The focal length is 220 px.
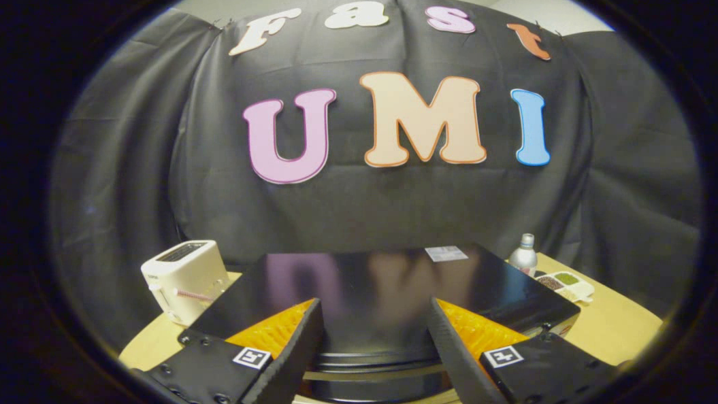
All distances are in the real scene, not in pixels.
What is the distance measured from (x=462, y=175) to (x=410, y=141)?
18.6cm

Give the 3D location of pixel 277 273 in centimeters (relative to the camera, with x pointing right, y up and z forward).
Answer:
(-10.0, -9.5, 24.2)

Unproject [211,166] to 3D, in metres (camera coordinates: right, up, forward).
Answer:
(-0.501, 0.142, 0.629)

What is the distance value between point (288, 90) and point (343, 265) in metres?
0.606

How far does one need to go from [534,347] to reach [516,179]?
69.1 centimetres

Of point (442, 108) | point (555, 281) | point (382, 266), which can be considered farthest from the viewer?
point (442, 108)

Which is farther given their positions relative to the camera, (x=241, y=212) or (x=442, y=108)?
(x=241, y=212)

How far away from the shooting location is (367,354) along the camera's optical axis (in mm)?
112

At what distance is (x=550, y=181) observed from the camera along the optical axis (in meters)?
0.564

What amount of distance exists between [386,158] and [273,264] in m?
0.431

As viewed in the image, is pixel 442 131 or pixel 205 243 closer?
pixel 205 243

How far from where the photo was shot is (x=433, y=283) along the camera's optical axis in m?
0.201

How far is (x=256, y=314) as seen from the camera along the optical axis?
15.4 centimetres

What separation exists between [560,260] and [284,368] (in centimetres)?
108.4

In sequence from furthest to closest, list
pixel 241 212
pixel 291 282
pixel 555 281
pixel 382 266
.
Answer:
pixel 241 212 → pixel 555 281 → pixel 382 266 → pixel 291 282

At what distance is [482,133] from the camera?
1.829ft

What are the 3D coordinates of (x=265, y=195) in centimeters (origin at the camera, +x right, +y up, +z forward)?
(-28.4, 2.5, 63.2)

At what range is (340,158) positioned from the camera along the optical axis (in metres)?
0.596

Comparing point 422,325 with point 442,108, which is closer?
point 422,325

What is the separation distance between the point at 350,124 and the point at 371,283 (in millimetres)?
499

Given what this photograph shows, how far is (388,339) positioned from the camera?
4.99 inches

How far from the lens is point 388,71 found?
0.543m

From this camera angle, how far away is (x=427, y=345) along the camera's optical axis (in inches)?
4.52
